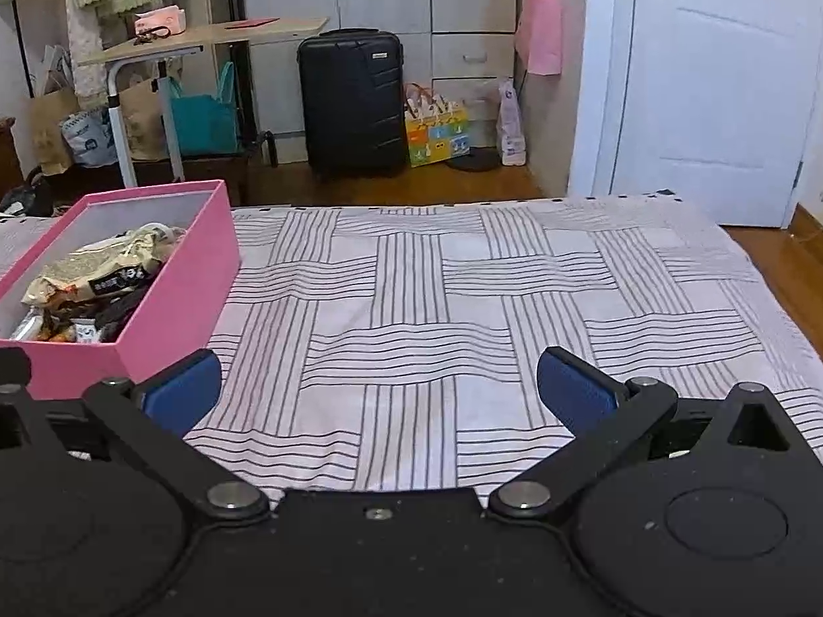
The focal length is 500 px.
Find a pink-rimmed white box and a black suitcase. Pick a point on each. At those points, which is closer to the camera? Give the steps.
Pink-rimmed white box: at (173, 322), depth ≈ 39.9 cm
Black suitcase: at (349, 69), depth ≈ 162.7 cm
Compare the depths: 39.9 < 162.7
Closer: pink-rimmed white box
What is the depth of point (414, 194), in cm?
175.3
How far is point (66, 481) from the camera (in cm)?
5.2
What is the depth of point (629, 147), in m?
1.373
